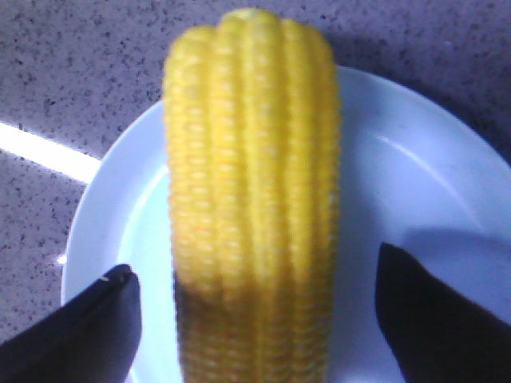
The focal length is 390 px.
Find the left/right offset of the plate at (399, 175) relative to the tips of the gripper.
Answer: right by 1.9 inches
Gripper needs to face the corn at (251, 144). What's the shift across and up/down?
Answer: left by 0.1 inches, up by 1.8 inches
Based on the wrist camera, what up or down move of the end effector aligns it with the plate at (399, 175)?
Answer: up by 1.0 inches
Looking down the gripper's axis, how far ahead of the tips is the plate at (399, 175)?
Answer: 1.2 inches
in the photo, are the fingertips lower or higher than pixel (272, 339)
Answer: higher
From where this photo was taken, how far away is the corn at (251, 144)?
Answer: 3.8 inches
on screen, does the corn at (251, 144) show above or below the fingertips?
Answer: above
